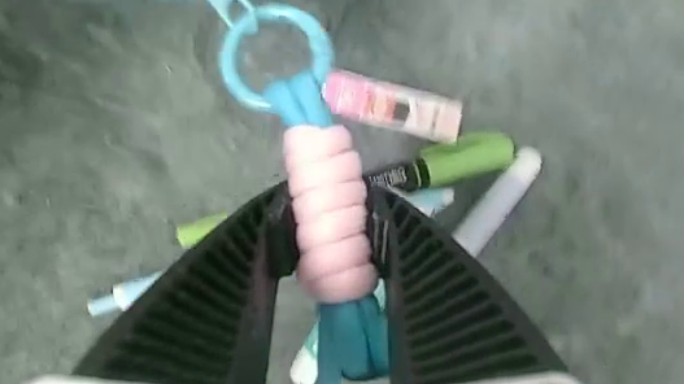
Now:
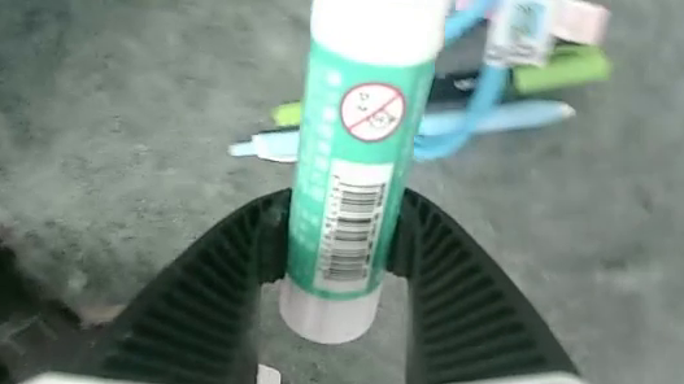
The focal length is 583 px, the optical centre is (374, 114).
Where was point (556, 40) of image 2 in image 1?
[416, 134]
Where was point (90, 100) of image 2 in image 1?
out of view
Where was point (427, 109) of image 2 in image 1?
hidden
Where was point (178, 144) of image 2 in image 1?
[23, 321]
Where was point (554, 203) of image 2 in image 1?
hidden
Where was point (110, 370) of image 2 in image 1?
on the gripper
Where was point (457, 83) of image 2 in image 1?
hidden
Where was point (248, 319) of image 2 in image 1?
on the gripper
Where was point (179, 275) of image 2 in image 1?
on the gripper
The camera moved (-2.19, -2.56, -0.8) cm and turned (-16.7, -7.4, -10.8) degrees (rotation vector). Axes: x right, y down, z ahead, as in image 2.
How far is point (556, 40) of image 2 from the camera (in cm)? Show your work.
Match in image 1: (416, 134)
Lens distortion: small
With the camera's turn undone = (416, 134) rotated by (16.7, 7.4, 10.8) degrees = (507, -24)
Shift in y = -24 - 40 = -64 px
Pixels from centre = -24 - 114 = -138 px
Depth = (focal length * move down - pixels from centre * move ahead) / shift = (583 * (-2.56) - (-138) * (-0.8)) / (-64) = (-1492.48 - 110.4) / (-64) = -1602.88 / (-64) = 25.0 cm
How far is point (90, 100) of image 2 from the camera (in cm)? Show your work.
Match in image 1: out of view, so can't triangulate
Estimated depth ≈ 23.7 cm
